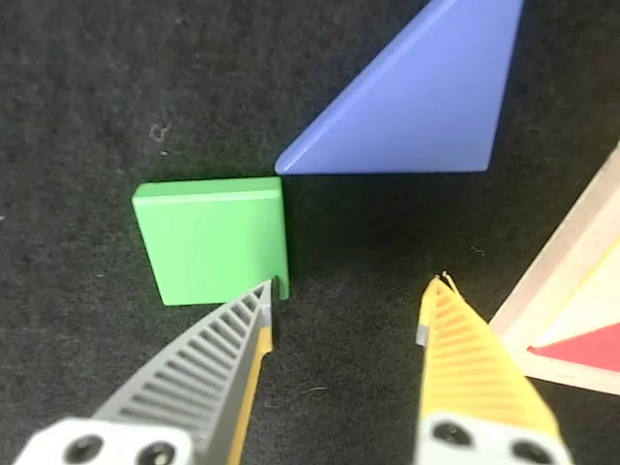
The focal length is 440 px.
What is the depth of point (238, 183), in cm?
10.7
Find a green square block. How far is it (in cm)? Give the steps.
Position in the image: (214, 234)
Opposite edges: (145, 245), (284, 235)
Size in the image = sqrt((284 - 145)**2 + (245 - 235)**2) = 139 px
Real size ~ 3.5 cm
Distance = focal length * real size / size in the image = 440 * 3.5 / 139 = 11.1 cm
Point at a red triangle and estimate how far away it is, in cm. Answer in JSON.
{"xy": [595, 349], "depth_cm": 13.8}
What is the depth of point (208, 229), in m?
0.11
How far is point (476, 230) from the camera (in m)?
0.12
